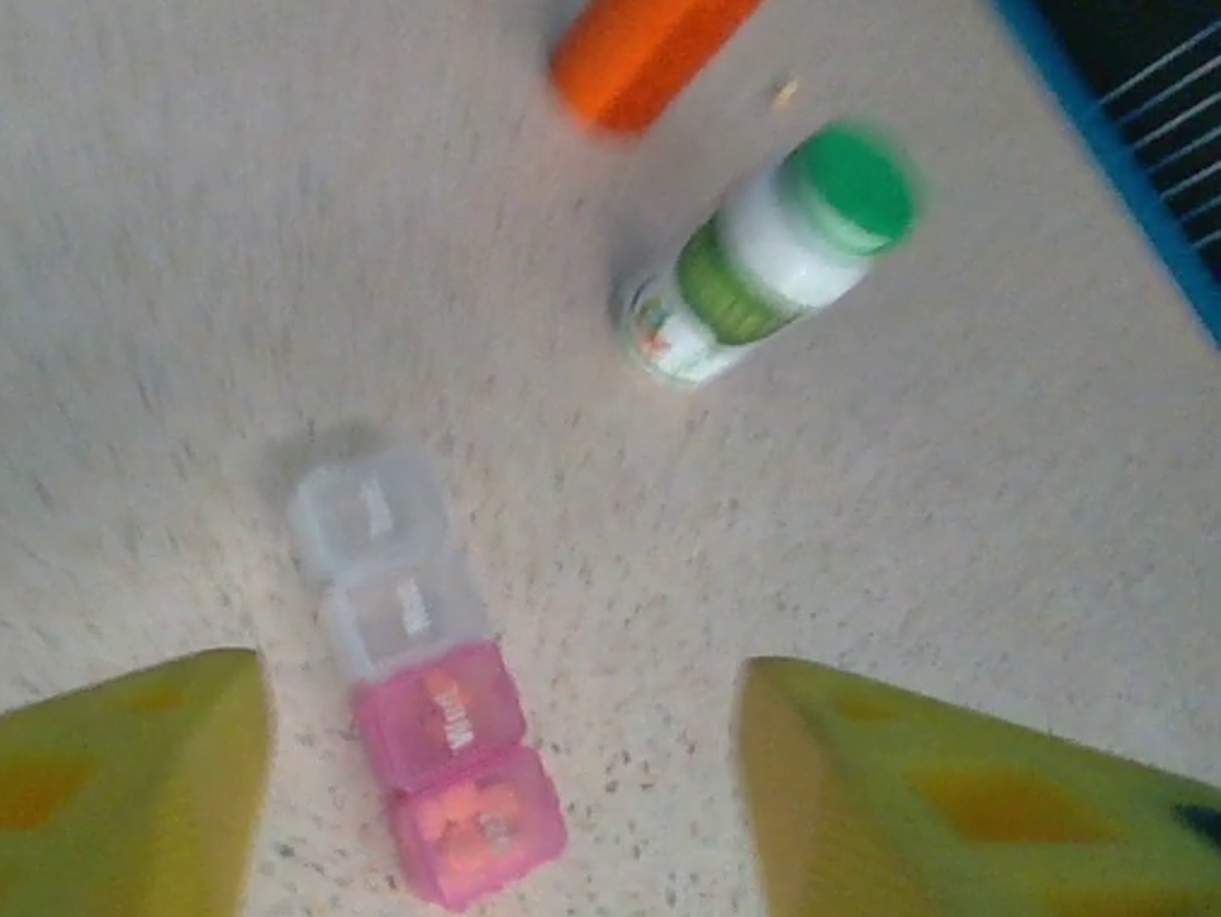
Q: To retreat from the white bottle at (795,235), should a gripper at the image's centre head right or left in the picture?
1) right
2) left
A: 2
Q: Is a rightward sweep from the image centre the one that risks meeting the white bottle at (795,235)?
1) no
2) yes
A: 2
